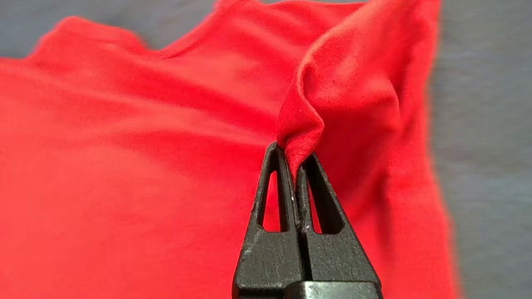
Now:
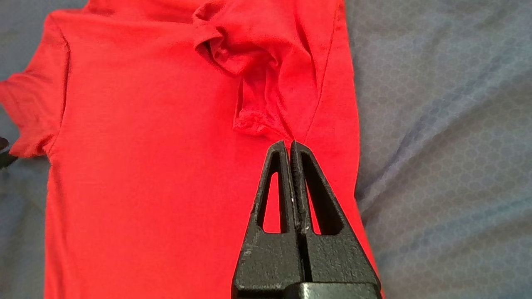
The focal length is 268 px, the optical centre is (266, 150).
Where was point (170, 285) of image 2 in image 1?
out of view
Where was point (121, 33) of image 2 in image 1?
[71, 102]
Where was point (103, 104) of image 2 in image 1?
[20, 202]
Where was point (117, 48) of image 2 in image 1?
[61, 121]
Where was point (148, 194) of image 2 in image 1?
out of view
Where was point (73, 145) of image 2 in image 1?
out of view
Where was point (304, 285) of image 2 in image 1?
on the gripper
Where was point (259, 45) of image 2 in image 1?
hidden
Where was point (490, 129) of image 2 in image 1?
out of view
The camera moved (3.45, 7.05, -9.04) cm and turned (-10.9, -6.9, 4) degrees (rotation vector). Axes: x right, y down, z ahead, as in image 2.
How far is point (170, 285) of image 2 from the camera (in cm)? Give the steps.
Same point in image 1: out of view, so can't triangulate
Depth by eye ~ 27.3 cm
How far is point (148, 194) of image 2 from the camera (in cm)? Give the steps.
Same point in image 1: out of view, so can't triangulate
Depth by eye ~ 29.9 cm
